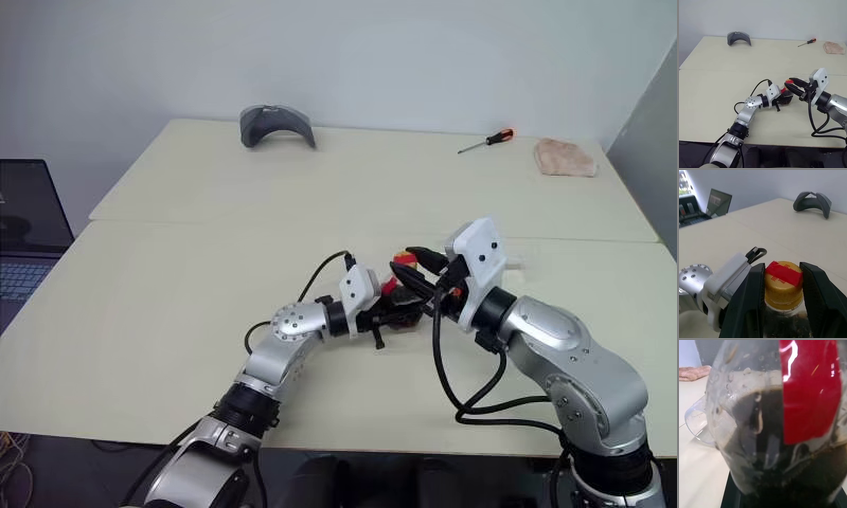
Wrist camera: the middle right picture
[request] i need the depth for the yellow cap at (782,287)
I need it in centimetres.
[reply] 8.1 centimeters
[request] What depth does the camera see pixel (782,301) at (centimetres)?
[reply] 8.7 centimeters
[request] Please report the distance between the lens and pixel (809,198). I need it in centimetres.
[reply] 60.5 centimeters
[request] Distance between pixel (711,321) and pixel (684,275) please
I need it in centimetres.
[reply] 8.2 centimeters
